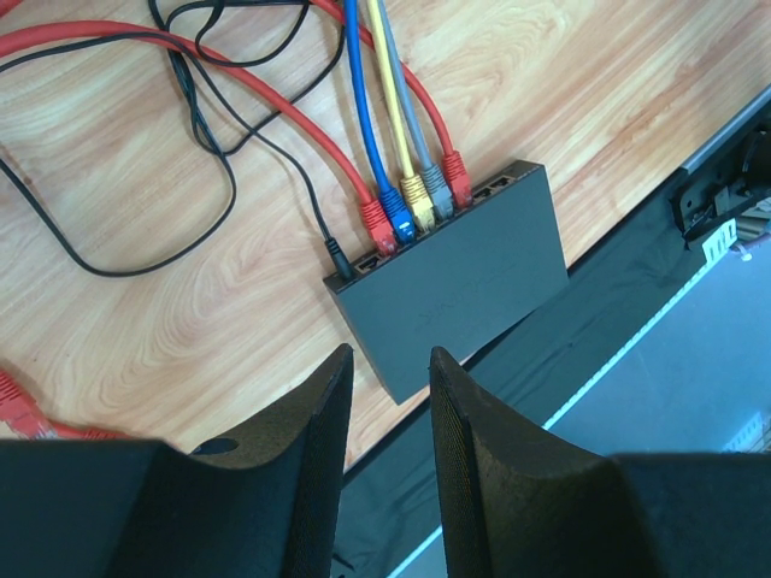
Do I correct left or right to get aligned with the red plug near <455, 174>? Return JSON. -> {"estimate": "right"}
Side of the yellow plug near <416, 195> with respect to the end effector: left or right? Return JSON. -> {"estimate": "right"}
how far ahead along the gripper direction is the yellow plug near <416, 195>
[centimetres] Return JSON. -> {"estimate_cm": 14}
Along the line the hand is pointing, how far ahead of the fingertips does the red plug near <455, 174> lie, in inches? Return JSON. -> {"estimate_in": 6}
